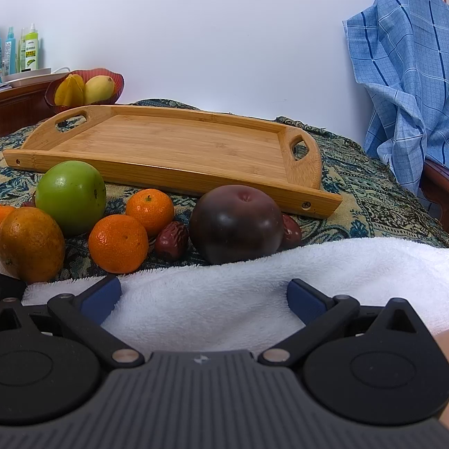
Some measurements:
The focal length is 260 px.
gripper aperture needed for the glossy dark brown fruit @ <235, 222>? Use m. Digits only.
0.063
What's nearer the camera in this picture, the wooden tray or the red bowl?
wooden tray
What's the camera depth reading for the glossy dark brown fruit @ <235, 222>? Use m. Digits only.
0.156
